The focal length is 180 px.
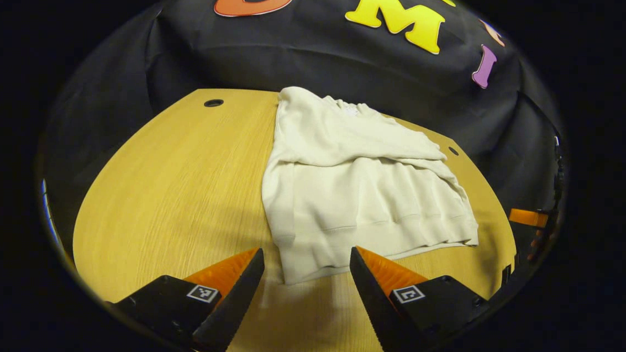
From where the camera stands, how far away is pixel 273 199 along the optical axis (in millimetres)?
200

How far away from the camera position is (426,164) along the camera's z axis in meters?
0.31

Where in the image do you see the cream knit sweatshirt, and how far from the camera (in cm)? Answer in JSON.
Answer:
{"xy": [357, 192], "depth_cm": 22.2}

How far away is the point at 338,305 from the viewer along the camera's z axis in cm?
13.0

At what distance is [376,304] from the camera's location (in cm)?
7.0

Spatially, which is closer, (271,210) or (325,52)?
(271,210)

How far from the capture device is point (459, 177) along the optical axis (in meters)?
0.39

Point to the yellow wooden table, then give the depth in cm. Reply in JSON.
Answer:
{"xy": [180, 198], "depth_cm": 17.5}

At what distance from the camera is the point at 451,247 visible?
194 mm

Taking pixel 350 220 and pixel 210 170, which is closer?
pixel 350 220

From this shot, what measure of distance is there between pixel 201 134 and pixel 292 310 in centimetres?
33.5

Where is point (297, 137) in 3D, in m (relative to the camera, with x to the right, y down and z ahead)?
(-0.026, -0.073, 0.290)

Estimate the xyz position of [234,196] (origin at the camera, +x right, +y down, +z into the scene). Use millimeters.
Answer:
(-96, 28, 200)

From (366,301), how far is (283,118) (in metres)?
0.34

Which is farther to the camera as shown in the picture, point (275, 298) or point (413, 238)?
point (413, 238)

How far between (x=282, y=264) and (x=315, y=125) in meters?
0.26

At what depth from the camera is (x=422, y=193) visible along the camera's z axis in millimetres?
247

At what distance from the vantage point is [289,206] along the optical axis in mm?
191

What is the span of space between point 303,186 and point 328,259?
105 mm
